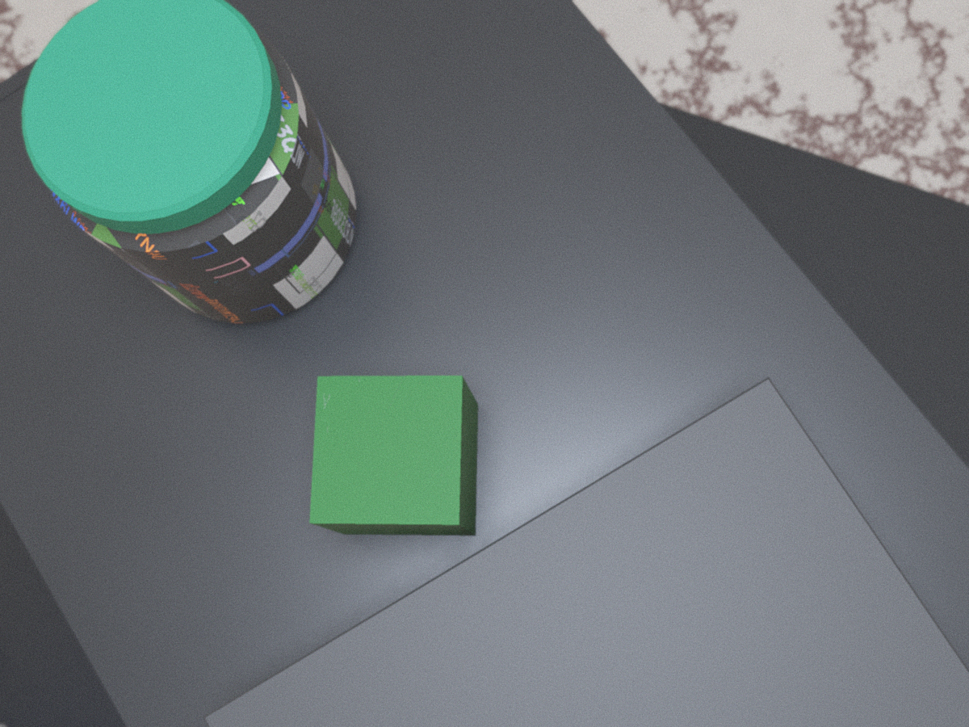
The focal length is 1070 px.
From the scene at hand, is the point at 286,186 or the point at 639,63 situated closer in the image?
the point at 286,186

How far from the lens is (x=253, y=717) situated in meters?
0.349

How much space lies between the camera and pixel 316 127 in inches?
14.52

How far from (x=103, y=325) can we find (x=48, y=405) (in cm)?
3.8

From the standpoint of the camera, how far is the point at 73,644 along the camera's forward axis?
0.711 meters

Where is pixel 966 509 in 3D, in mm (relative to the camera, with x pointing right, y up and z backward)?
(173, -52, -381)

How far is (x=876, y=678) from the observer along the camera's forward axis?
33.2 centimetres

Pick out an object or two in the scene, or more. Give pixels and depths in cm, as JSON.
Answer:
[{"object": "jar", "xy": [190, 155], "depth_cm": 32.2}]

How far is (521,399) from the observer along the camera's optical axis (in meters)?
0.407

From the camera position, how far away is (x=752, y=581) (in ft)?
1.125

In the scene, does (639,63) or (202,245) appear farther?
(639,63)

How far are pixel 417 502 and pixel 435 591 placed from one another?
3.0cm

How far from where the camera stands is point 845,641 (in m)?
0.336

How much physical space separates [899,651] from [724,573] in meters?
0.058

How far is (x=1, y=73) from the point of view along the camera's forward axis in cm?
170.7

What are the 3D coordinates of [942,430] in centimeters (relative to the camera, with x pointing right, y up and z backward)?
(29.5, -4.3, -68.5)

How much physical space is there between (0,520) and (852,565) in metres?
0.602

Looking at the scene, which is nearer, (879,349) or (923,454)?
(923,454)
